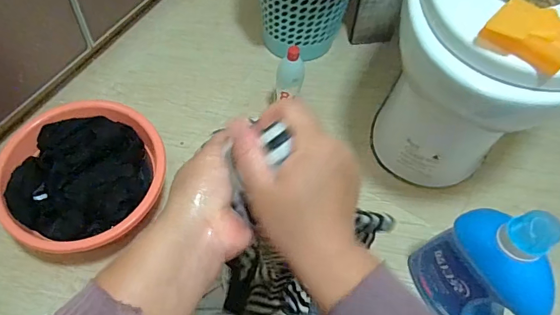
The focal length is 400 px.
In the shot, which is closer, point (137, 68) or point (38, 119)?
point (38, 119)

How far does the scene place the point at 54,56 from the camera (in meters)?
0.94

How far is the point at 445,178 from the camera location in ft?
2.97

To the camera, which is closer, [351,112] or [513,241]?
[513,241]

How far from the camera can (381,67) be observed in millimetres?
1089

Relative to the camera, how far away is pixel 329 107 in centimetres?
105.6

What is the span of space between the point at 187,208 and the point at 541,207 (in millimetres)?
891

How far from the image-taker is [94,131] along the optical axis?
81.7cm

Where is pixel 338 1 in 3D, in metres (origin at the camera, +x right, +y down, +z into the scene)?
(0.126, -0.355, 0.984)

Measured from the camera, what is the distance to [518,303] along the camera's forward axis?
63.3 centimetres

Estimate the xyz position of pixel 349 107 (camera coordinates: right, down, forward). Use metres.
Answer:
(0.167, -0.124, 1.065)

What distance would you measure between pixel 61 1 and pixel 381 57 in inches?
31.15

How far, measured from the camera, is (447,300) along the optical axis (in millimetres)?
717

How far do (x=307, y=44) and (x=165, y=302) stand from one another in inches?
35.05

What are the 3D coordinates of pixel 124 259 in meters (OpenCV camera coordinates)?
(-0.105, 0.069, 0.255)

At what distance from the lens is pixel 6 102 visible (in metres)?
0.87

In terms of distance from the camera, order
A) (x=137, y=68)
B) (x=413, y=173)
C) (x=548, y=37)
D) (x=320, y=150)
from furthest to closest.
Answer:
(x=137, y=68)
(x=413, y=173)
(x=548, y=37)
(x=320, y=150)

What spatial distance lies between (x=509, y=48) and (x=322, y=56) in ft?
1.90

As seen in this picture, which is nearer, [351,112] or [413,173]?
[413,173]

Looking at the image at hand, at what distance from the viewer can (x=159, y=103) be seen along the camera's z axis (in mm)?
984

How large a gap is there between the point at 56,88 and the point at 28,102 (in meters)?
0.08

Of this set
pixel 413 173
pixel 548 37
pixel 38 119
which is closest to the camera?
pixel 548 37

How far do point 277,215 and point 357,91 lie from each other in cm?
84.7
